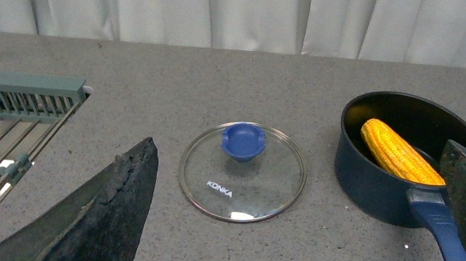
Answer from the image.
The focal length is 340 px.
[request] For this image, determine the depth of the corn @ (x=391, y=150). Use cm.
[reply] 42.3
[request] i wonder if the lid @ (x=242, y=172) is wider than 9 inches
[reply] No.
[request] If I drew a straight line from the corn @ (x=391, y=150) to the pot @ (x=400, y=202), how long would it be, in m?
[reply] 0.069
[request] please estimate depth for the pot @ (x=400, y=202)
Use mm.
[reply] 375
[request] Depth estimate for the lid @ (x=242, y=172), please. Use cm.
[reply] 45.5
